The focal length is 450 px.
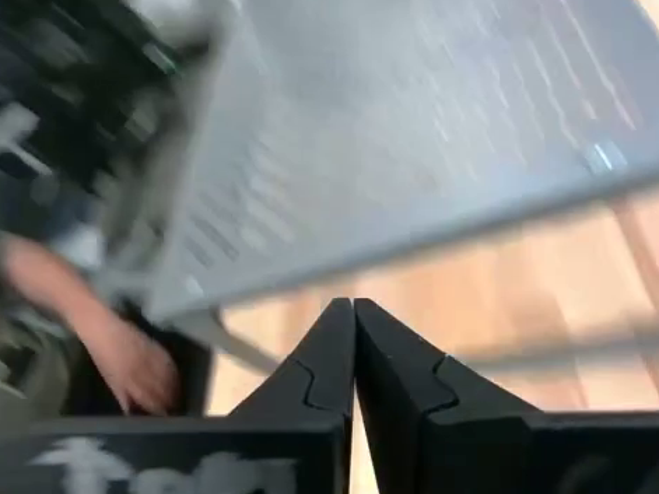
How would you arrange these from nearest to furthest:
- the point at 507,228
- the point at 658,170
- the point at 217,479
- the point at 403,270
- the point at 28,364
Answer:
the point at 217,479
the point at 658,170
the point at 507,228
the point at 403,270
the point at 28,364

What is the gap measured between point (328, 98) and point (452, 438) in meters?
0.207

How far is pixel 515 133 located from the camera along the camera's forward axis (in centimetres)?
16.1

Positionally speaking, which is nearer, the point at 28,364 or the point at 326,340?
the point at 326,340

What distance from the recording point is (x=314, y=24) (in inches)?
11.11

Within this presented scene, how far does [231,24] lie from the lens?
0.358m

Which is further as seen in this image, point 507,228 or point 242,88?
point 242,88

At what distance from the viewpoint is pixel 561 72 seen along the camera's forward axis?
163 mm

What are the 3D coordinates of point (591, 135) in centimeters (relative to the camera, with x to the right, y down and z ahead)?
(8.3, -3.6, 14.6)

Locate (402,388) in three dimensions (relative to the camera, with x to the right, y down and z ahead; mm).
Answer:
(11, 21, 67)

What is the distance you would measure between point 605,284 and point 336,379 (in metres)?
0.254

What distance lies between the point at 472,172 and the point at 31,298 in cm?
71.4

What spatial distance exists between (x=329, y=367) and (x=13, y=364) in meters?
0.714

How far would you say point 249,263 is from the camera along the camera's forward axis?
203mm

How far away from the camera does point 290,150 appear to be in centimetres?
23.0

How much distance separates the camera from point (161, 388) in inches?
26.84

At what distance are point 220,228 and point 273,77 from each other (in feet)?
0.352

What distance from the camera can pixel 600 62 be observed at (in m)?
0.157

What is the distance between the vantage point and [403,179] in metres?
0.179

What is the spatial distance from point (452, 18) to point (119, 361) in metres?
0.641

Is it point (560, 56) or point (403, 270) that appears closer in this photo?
point (560, 56)

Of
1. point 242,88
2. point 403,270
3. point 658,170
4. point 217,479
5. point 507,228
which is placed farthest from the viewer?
point 403,270

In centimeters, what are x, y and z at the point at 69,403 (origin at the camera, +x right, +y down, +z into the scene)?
(-37.9, 22.8, 65.1)
